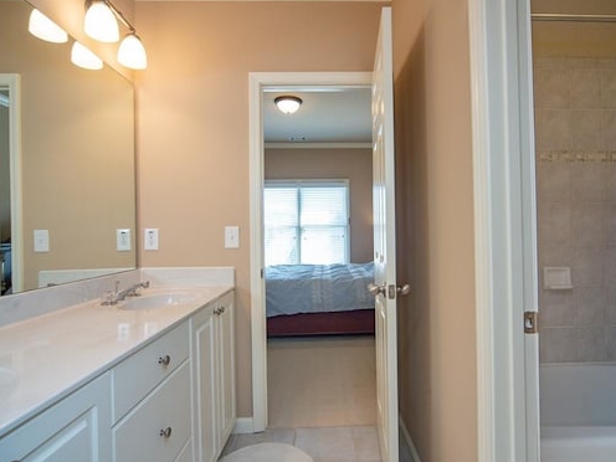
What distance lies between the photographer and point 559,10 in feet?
5.07

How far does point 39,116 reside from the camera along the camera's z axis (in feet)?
4.75

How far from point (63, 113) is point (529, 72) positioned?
1.91m

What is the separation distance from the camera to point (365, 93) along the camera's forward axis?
3.56m

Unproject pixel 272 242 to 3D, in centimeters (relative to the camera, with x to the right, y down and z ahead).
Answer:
(-62, 22, 596)

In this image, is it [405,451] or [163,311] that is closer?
[163,311]

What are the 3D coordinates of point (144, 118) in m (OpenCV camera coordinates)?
(-1.00, -0.70, 2.06)

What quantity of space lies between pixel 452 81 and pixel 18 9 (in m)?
1.70

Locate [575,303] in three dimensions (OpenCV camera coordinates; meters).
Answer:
(1.47, 0.40, 1.62)

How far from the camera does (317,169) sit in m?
5.98

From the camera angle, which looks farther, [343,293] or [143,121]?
[343,293]

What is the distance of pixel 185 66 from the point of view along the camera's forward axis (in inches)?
80.9

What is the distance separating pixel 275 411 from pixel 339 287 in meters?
1.71

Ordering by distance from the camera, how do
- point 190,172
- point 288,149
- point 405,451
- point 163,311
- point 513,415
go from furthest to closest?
point 288,149
point 190,172
point 405,451
point 163,311
point 513,415

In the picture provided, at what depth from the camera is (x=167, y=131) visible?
2.06m

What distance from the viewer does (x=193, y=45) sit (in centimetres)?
205

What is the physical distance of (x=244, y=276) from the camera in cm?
203

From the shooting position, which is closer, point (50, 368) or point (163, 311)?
point (50, 368)

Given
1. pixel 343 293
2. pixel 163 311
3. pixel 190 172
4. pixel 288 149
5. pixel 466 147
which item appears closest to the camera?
pixel 466 147

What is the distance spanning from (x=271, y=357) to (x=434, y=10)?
3.04 m

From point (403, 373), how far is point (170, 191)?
181 centimetres

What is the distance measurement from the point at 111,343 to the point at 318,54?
1.89 meters

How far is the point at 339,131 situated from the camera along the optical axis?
520cm
